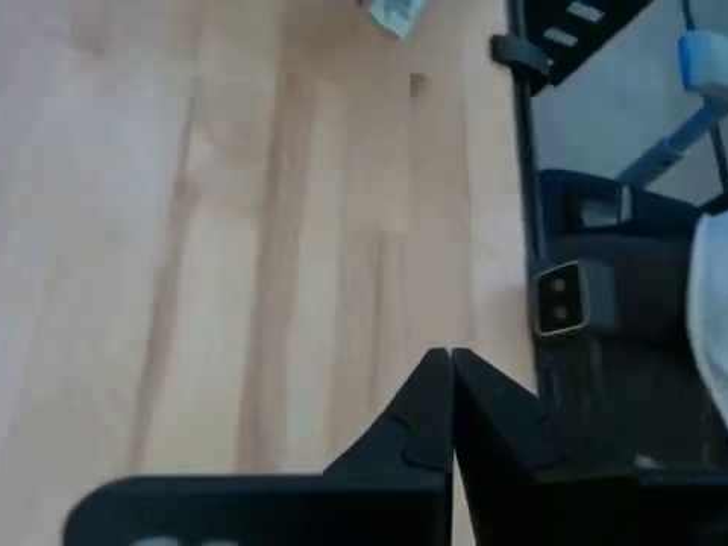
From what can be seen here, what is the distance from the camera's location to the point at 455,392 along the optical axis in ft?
0.274

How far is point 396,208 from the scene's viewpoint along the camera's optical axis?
313 millimetres

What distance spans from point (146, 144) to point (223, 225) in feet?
0.194

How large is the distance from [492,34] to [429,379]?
39.0 cm

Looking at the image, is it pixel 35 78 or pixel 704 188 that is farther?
pixel 704 188

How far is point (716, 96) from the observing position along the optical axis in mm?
599

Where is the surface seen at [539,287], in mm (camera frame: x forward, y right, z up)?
(317, 116, -10)

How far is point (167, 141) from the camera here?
0.905 ft

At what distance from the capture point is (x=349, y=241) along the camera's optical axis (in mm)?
294

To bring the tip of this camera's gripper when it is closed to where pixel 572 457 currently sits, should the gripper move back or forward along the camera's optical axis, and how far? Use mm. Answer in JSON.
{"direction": "back", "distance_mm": 50}

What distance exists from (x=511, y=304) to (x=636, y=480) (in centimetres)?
29.5

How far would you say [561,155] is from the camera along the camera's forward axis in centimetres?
143.4

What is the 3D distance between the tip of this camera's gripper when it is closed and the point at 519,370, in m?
0.217

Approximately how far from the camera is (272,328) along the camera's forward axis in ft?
0.862

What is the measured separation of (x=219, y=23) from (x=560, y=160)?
1.315m

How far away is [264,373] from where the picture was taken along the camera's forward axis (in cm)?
25.4

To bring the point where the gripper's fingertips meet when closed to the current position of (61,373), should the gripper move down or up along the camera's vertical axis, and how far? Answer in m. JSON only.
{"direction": "down", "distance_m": 0.024}

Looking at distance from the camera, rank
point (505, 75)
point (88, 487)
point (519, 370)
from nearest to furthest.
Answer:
point (88, 487), point (519, 370), point (505, 75)

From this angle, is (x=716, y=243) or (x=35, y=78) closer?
(x=35, y=78)

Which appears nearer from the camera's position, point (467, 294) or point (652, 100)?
point (467, 294)

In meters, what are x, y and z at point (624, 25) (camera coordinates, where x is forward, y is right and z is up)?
(0.579, 0.319, 0.304)

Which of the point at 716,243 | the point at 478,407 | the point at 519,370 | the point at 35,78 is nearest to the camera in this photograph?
the point at 478,407

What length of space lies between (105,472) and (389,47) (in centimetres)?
31.1

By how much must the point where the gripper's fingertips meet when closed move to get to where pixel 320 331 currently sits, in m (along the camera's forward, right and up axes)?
(0.163, -0.041, -0.012)

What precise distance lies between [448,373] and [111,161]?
23.8cm

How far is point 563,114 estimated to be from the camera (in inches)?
58.59

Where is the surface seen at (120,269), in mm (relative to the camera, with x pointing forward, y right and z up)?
(247, -118, 2)
